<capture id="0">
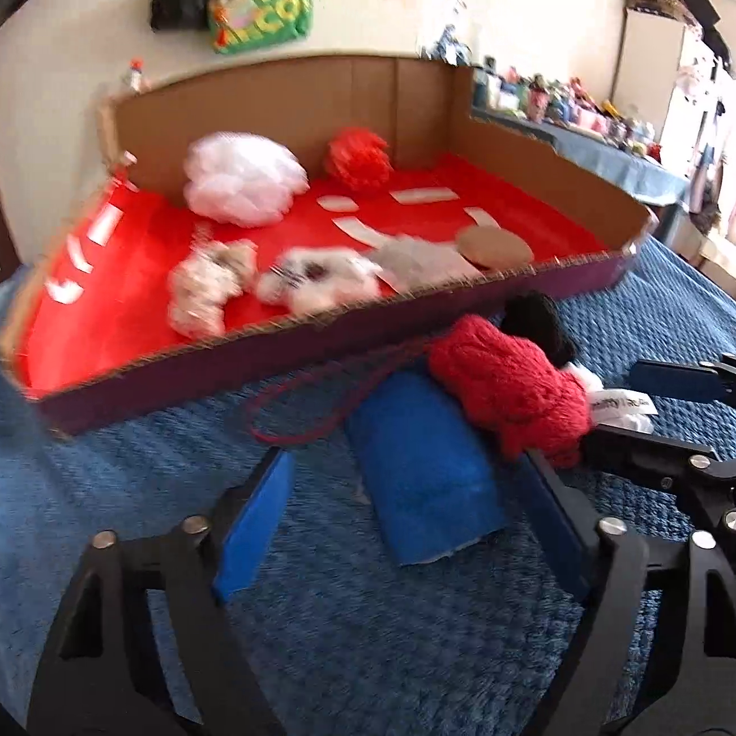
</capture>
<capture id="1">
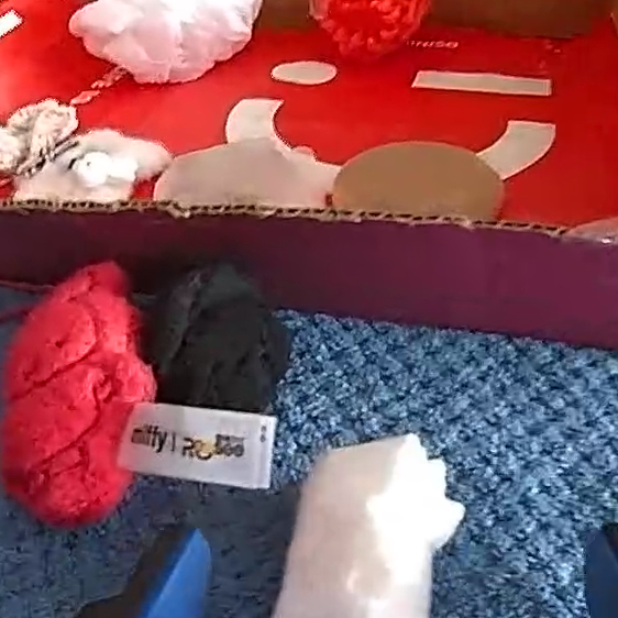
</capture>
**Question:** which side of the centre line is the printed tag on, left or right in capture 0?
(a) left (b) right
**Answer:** b

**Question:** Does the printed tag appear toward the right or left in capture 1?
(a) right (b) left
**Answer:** b

